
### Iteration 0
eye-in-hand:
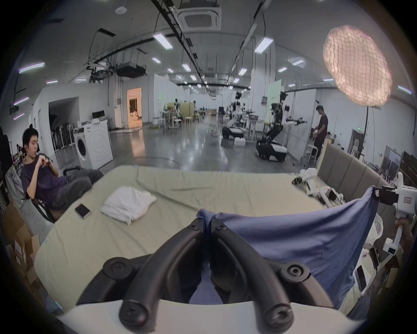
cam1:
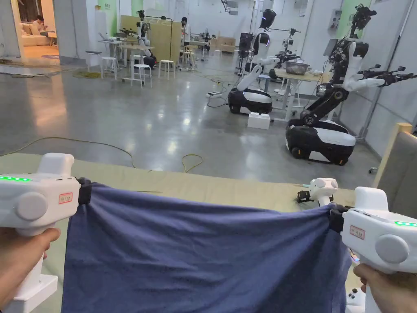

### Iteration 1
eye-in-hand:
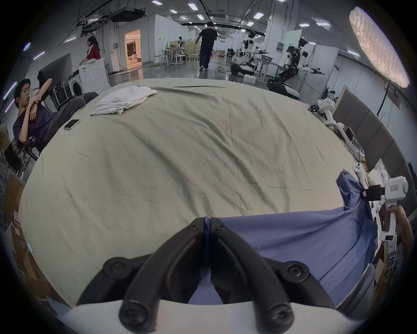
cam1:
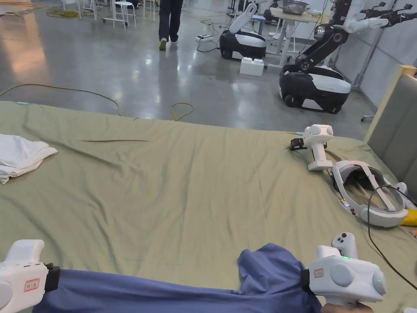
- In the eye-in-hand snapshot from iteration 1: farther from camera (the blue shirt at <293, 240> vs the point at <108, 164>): point at <108, 164>
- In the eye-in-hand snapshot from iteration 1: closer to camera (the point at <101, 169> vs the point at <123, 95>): point at <101, 169>
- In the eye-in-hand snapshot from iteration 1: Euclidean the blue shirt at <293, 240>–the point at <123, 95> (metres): 0.69
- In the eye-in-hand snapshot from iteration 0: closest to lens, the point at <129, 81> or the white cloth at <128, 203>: white cloth at <128, 203>
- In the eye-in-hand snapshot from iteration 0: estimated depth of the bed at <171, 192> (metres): 0.69
